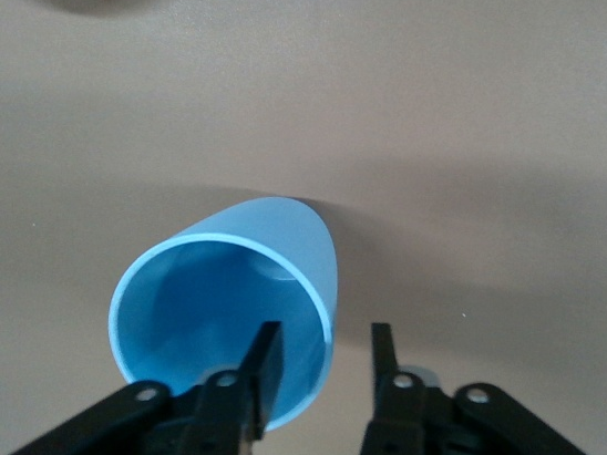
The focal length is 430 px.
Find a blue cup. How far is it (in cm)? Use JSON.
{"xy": [191, 304], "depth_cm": 19.1}
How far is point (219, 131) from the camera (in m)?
0.237
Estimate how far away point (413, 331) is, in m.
0.258
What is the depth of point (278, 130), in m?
0.235
